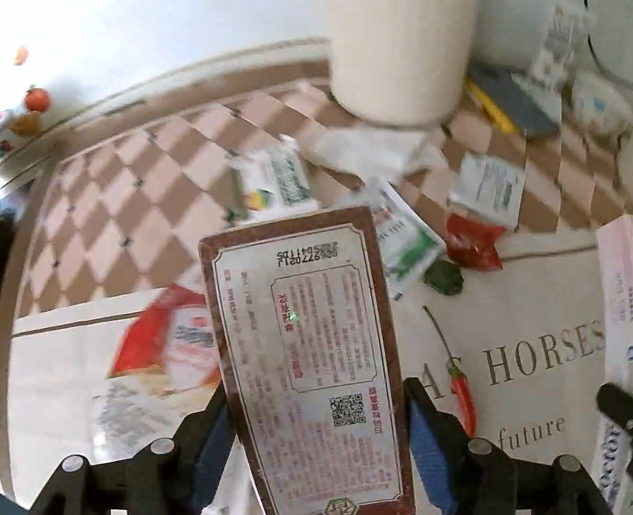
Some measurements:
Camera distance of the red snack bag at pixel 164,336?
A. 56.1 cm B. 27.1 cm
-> B
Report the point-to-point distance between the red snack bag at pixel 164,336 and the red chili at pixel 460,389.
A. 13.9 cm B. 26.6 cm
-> B
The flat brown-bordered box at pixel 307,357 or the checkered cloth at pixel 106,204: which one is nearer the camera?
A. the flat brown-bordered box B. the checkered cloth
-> A
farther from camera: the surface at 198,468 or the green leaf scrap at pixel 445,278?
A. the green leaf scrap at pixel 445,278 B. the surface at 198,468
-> A
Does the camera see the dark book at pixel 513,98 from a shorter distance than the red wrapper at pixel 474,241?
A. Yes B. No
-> B
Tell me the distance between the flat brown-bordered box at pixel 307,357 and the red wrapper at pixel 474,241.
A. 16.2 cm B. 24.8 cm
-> B
